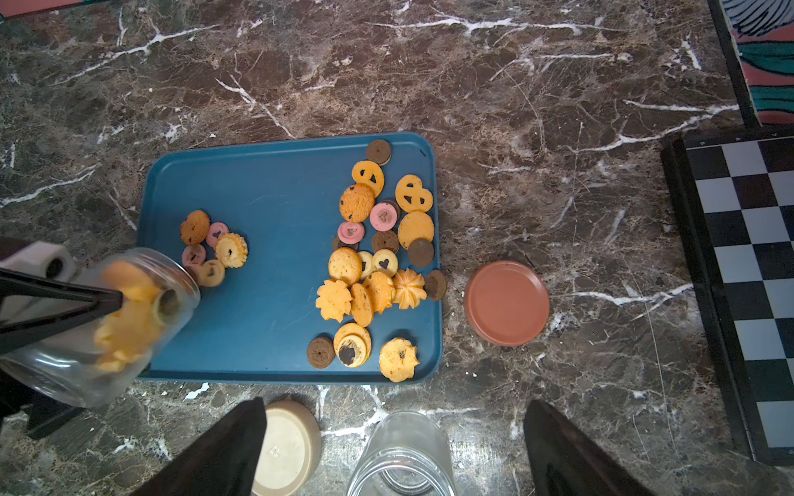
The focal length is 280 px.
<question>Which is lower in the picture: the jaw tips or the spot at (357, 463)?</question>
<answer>The spot at (357, 463) is lower in the picture.</answer>
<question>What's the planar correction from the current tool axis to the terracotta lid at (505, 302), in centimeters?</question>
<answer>It's 11.3cm to the right and 7.9cm down in the gripper's frame.</answer>
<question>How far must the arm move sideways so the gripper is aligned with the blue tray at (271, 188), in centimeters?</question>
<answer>Probably 15.8cm to the left.</answer>
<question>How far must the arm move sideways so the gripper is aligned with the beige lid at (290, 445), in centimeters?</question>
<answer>Probably 10.6cm to the left.</answer>
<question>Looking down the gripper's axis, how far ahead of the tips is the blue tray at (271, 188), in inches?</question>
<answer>11.4in ahead.</answer>
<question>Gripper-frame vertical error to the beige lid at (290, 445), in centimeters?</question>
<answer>The TCP, moving up or down in the gripper's own frame to center on the beige lid at (290, 445), needs to go 20.2cm down.</answer>
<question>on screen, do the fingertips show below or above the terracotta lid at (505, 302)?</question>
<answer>In the image, the fingertips are below the terracotta lid at (505, 302).</answer>
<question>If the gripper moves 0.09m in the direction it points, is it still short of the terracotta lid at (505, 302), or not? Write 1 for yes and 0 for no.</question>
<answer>1</answer>
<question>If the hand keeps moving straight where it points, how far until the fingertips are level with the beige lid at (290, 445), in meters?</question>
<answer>Approx. 0.110m.</answer>
